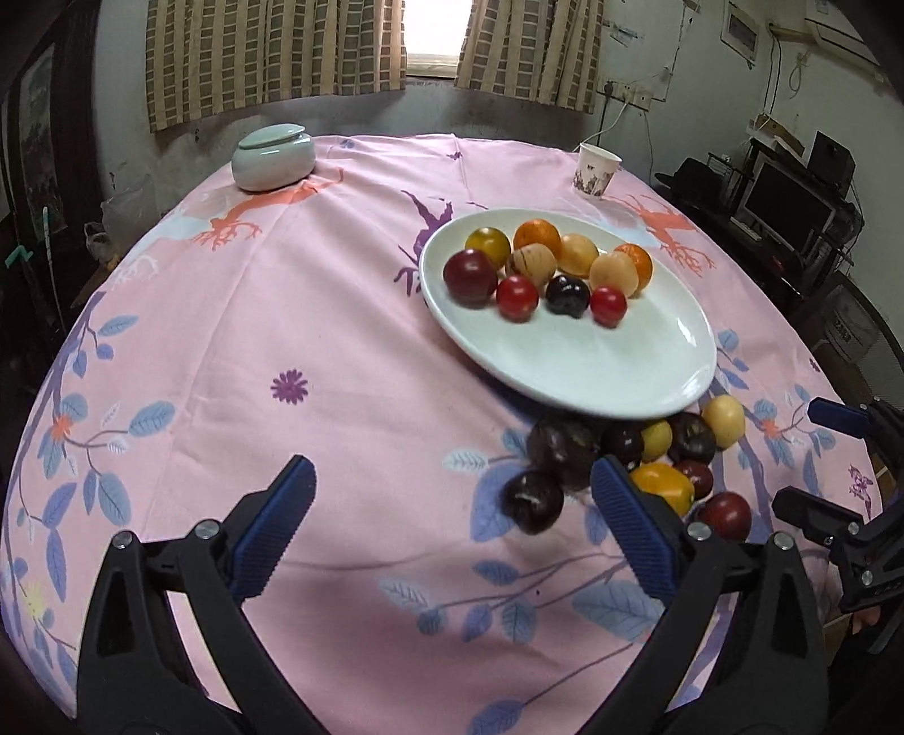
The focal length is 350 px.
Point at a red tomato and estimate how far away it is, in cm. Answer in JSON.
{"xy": [516, 294], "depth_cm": 24.1}
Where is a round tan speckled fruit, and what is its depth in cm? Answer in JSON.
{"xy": [613, 269], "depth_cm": 26.4}
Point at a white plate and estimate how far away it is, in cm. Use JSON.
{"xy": [651, 366], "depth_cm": 23.9}
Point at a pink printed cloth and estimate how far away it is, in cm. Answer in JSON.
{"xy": [261, 330], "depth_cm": 23.1}
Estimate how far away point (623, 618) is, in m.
0.121
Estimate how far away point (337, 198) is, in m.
0.384
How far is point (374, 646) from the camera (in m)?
0.109
